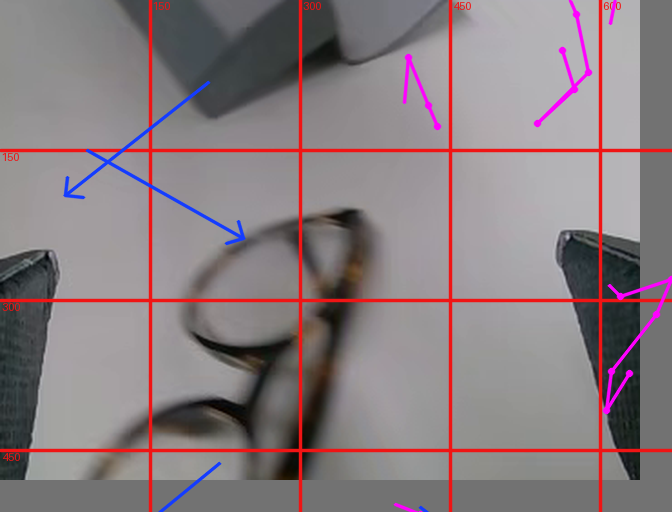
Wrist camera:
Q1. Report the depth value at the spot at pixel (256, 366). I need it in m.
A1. About 0.190 m.

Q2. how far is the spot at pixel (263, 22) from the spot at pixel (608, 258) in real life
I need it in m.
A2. About 0.164 m.

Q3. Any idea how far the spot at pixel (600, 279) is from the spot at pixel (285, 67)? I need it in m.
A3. About 0.179 m.

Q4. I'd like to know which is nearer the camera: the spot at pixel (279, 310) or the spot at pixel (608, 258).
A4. The spot at pixel (608, 258).

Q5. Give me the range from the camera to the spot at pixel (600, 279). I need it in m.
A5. About 0.096 m.

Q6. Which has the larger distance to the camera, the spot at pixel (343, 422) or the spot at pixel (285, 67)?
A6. The spot at pixel (285, 67).

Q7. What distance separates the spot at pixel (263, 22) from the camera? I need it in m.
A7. About 0.232 m.

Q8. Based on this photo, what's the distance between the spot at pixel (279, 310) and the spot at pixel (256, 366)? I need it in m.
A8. About 0.019 m.

